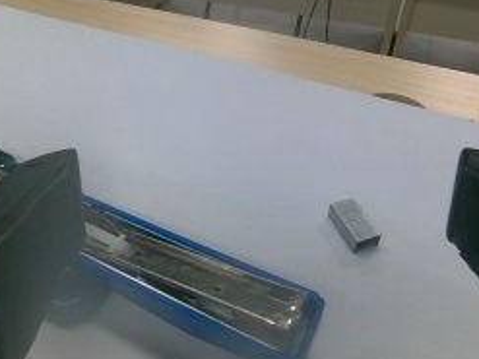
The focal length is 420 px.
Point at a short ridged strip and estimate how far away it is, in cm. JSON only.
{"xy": [353, 226], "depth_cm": 18.9}
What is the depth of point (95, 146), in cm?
24.6
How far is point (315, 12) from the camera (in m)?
1.371
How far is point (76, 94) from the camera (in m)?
0.290
